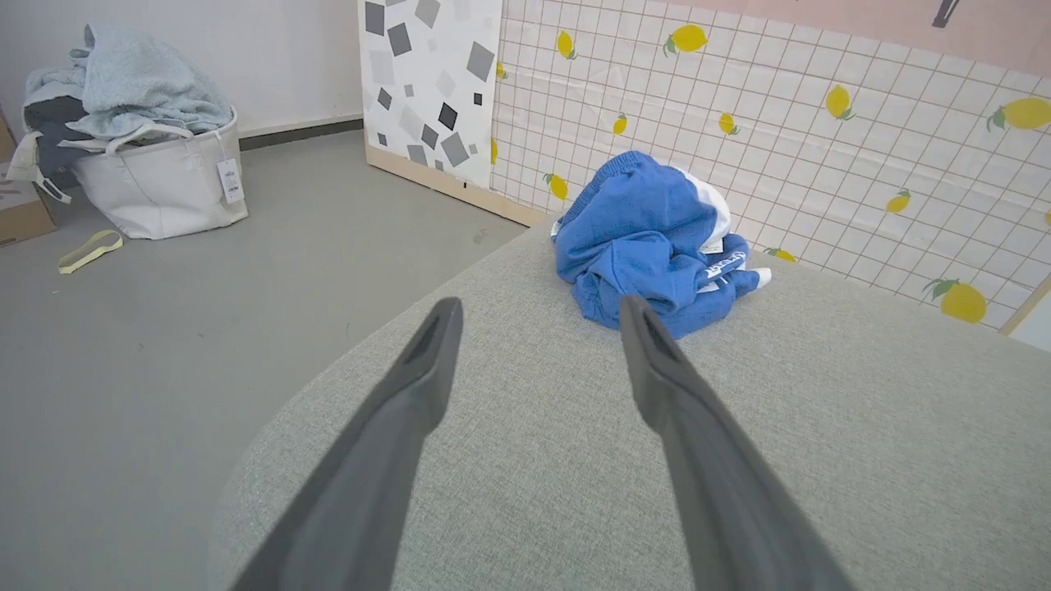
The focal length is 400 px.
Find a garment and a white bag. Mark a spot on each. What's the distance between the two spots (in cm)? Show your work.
Garment: at (653, 241), depth: about 31.3 cm
White bag: at (157, 176), depth: about 93.6 cm
Gap across the image: about 101.8 cm
Depth gap = 93.6 - 31.3 = 62.3 cm
Straight-line distance = sqrt(gap across the image^2 + depth gap^2) = sqrt(101.8^2 + 62.3^2) = 119.4 cm
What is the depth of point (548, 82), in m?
1.005
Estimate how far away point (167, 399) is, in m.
0.650
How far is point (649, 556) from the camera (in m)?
0.186
